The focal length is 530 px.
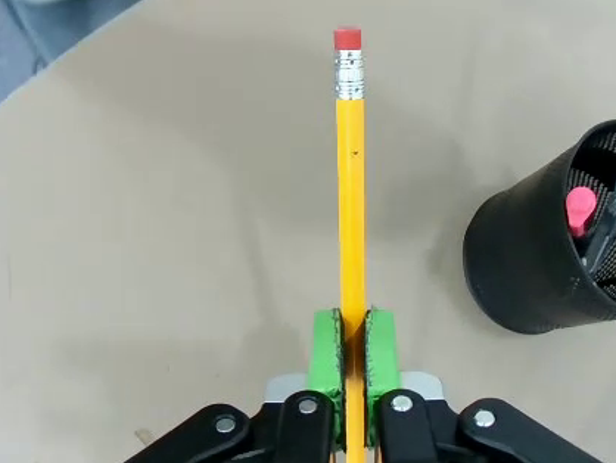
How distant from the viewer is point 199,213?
0.258m

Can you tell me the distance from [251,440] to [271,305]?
0.151 m

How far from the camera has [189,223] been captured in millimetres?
256

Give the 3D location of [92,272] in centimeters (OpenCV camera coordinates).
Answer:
(-10.5, 2.0, 24.5)

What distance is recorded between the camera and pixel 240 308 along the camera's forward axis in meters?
0.250

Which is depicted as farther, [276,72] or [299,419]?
[276,72]

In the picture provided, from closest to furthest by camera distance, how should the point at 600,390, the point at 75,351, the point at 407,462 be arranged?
the point at 407,462
the point at 75,351
the point at 600,390

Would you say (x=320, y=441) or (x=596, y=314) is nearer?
(x=320, y=441)

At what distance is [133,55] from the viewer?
27.0 centimetres

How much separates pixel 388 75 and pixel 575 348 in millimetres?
184

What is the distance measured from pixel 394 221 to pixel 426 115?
64 millimetres

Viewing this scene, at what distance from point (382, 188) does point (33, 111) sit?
0.631 feet

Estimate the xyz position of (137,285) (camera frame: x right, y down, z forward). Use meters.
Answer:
(-0.082, 0.026, 0.247)

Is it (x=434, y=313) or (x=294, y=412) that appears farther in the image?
(x=434, y=313)

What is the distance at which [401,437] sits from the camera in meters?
0.095

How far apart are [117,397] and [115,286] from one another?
0.053 meters

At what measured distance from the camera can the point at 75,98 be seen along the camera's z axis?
10.31 inches

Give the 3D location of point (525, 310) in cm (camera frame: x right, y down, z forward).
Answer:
(9.9, 3.7, 23.0)

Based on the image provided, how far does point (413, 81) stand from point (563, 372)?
0.181 m

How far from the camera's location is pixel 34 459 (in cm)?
22.2

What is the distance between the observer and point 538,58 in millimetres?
301

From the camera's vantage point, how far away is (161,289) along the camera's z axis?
9.76 inches

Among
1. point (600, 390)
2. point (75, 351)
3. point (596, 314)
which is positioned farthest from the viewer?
point (600, 390)
